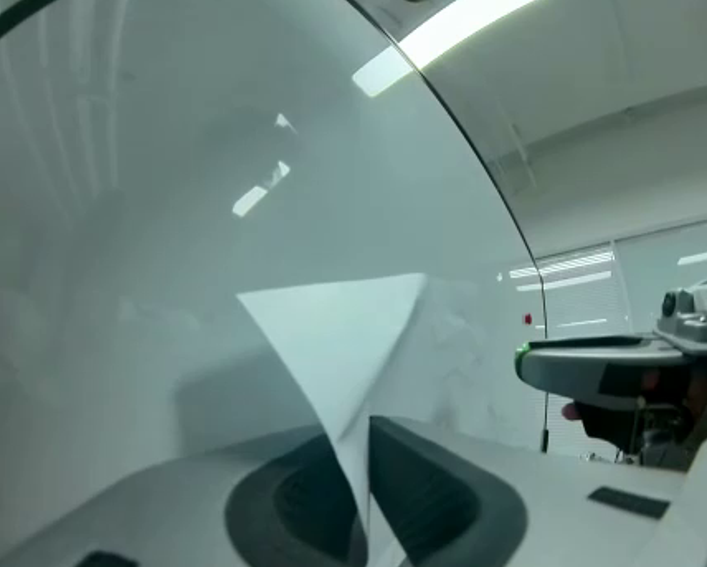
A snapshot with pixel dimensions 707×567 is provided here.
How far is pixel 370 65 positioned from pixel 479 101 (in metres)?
2.07

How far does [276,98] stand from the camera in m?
0.14

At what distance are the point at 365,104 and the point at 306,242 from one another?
0.16 metres

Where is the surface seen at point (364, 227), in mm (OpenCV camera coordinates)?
(7, -39, 172)

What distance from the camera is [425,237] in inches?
8.97

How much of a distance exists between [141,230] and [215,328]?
50 mm

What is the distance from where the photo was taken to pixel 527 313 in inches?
20.94

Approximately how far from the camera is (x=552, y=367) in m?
0.12

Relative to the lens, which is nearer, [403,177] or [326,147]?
[326,147]

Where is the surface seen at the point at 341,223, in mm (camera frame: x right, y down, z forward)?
(-8, -38, 157)

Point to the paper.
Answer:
(331, 331)

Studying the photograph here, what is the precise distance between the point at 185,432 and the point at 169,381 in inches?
0.86

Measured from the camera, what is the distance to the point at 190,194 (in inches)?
3.88

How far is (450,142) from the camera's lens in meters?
0.34

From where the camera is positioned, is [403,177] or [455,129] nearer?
[403,177]

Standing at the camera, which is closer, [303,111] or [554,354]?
[554,354]

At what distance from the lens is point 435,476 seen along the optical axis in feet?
0.20

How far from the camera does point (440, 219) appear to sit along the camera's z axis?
259mm
